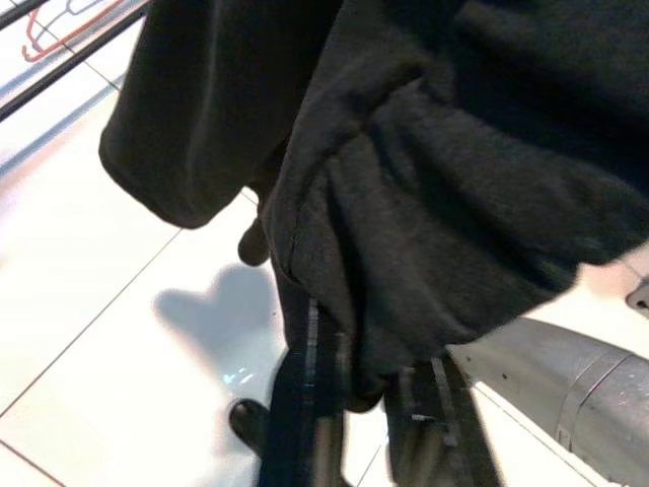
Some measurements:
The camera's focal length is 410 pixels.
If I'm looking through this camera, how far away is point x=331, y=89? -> Somewhere near 8.6 centimetres.
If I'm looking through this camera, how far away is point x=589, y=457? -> Somewhere near 31.2 centimetres.
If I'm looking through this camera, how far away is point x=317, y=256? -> Somewhere near 8.4 centimetres.
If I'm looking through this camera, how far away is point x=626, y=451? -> Somewhere near 28.2 centimetres.
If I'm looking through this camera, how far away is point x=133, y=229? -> Somewhere near 71.3 centimetres.
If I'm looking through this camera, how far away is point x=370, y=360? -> Somewhere near 7.8 centimetres.
